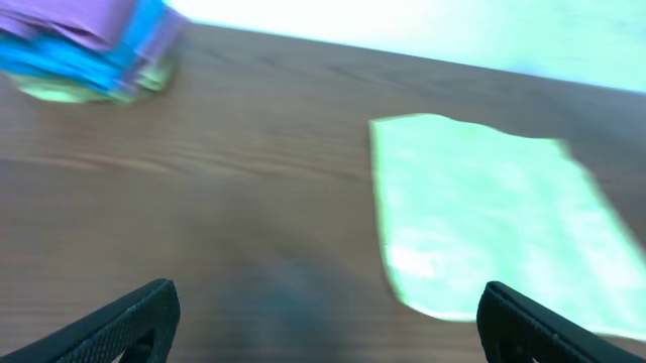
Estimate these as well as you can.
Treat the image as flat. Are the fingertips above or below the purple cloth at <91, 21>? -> In the image, the fingertips are below the purple cloth at <91, 21>.
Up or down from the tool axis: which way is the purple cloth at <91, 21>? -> To aim directly at the purple cloth at <91, 21>, the end effector must shift, in its own frame, up.
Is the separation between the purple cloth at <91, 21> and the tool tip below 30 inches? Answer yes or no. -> yes
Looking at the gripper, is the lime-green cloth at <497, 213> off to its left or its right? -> In the photo, the lime-green cloth at <497, 213> is found to the right of the gripper.
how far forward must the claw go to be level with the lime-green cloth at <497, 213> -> Along the tool axis, the lime-green cloth at <497, 213> sits beyond the tool tip by 9.4 inches.
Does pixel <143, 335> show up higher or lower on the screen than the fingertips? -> In the image, pixel <143, 335> appears lower than the fingertips.
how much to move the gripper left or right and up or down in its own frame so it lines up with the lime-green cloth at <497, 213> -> In gripper coordinates, pointing the fingers straight at the lime-green cloth at <497, 213> calls for a shift of 7.5 inches right and 4.6 inches down.
